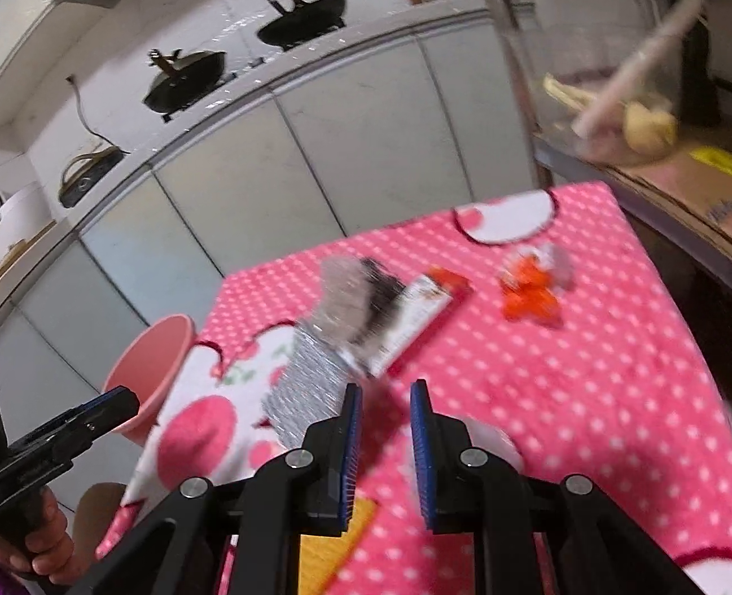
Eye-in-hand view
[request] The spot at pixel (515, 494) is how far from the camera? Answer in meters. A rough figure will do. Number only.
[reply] 0.06
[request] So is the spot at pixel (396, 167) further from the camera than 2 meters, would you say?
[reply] No.
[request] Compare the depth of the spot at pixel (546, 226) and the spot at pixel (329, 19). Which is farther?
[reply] spot at pixel (329, 19)
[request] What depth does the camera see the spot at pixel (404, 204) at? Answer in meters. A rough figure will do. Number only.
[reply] 0.97
